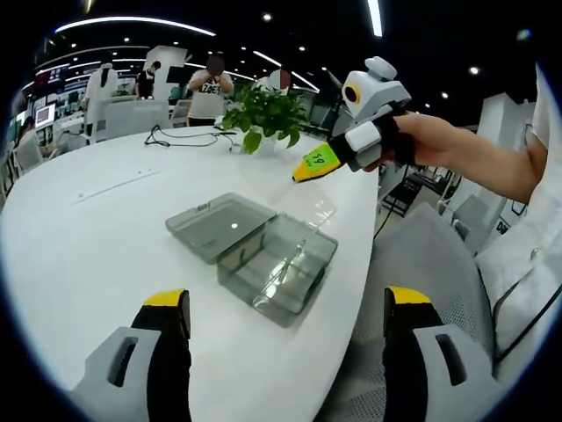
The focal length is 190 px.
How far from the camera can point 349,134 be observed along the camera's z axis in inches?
6.37

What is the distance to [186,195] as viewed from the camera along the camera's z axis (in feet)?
1.23

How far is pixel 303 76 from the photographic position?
4.36m

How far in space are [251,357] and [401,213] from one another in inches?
129.01

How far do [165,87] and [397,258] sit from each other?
419.8cm

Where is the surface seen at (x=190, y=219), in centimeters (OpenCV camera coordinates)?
(-15.6, 1.5, 27.7)

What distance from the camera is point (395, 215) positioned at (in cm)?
260.9

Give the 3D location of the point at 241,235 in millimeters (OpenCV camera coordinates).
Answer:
(-68, 38, 278)

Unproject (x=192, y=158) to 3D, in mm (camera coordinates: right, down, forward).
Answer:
(-317, -177, 564)

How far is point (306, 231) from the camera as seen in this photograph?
31.4 centimetres

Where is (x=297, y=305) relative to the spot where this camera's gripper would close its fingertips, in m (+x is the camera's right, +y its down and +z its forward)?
(0.013, 0.069, 0.109)

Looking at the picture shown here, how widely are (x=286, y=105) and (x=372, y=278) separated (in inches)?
24.81

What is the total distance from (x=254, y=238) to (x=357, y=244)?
24.0 centimetres

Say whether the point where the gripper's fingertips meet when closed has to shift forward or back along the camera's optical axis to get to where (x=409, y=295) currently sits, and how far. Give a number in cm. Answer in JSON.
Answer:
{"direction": "back", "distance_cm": 3.3}

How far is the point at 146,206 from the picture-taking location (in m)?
0.30

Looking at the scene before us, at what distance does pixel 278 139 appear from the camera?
84.6 cm

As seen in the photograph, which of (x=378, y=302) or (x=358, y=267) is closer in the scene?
(x=378, y=302)

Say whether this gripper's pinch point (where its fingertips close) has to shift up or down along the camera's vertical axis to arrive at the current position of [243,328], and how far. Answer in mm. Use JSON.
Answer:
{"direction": "down", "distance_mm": 78}

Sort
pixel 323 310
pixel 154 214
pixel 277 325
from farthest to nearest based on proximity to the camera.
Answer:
1. pixel 154 214
2. pixel 323 310
3. pixel 277 325

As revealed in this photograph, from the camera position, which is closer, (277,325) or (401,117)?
(401,117)

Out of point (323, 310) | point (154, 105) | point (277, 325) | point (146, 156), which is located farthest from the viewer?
point (154, 105)

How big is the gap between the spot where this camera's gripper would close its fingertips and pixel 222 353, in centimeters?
12.0

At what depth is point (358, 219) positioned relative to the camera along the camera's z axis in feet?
1.62

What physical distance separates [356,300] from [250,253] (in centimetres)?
18.3

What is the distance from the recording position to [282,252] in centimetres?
30.8

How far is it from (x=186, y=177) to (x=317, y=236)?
1.229ft

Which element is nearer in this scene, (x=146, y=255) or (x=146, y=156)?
(x=146, y=255)
